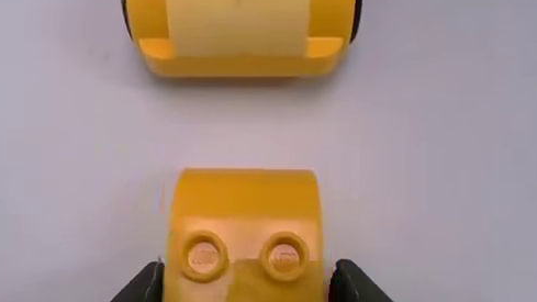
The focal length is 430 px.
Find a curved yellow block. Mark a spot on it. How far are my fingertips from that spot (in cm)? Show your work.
Where the fingertips would meet: at (246, 286), depth ≈ 9.5 cm
Curved yellow block: at (246, 202), depth ≈ 8.8 cm
Ahead = object depth − fingertip depth = 8.8 − 9.5 = -0.7 cm
Right of the fingertips ≈ 0.0 cm
Down from the fingertips ≈ -2.0 cm
Straight-line distance = √(ahead² + right² + down²) = √((-0.7)² + 0.0² + (-2.0)²) = 2.1 cm
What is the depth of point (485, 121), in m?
0.118
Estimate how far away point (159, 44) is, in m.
0.106
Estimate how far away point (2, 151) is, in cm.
11.8
